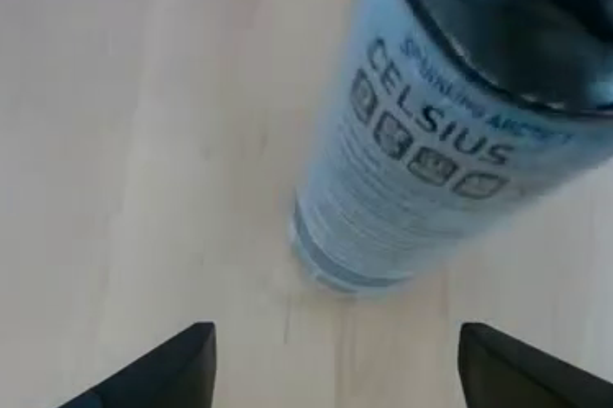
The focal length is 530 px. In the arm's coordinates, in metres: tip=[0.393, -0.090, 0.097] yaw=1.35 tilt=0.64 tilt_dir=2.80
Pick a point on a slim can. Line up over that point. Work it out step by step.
Slim can: at (528, 54)
Spot straight below the gripper: (289, 374)
Offset right in the image: about 0.022 m
Offset up in the image: about 0.038 m
Image right, in the arm's axes = (cos(yaw), sin(yaw)) = (cos(1.35), sin(1.35)) = (0.219, 0.976)
Image up, in the arm's axes = (-sin(yaw), cos(yaw)) = (-0.976, 0.219)
Move = offset right * image right + offset up * image up = 0.022 * (0.219, 0.976) + 0.038 * (-0.976, 0.219) = (-0.032, 0.030) m
Target = tip + move = (0.393, -0.090) + (-0.032, 0.030) = (0.361, -0.060) m
Length of the move = sqrt((-0.032)^2 + 0.030^2) = 0.044 m
Already lined up (within 0.02 m)? 0.044 >= 0.02, so no
